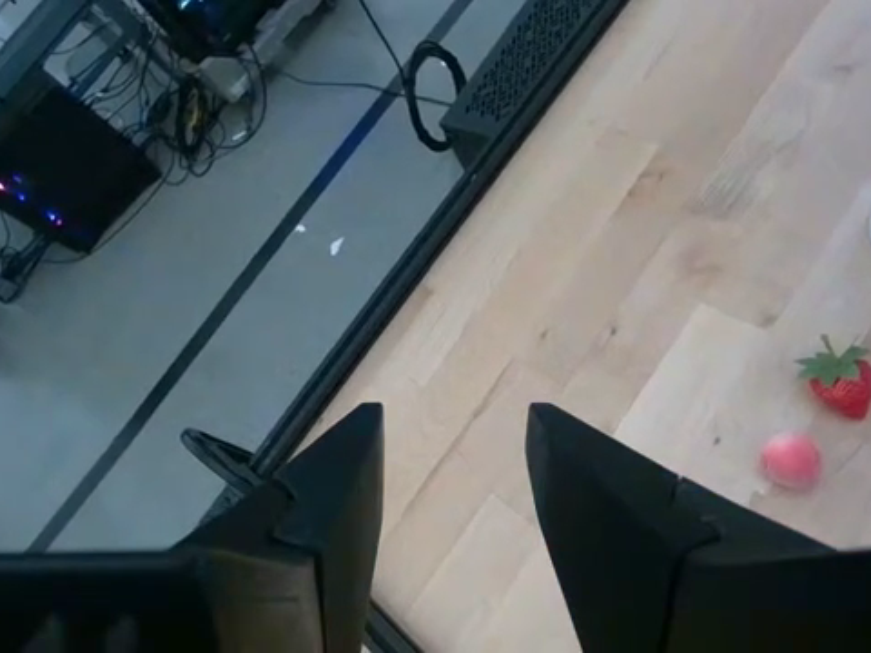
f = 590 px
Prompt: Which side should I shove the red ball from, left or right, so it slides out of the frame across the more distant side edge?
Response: right

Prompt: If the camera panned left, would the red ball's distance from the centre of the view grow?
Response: yes

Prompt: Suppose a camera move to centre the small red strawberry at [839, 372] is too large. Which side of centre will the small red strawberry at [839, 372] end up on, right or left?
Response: left

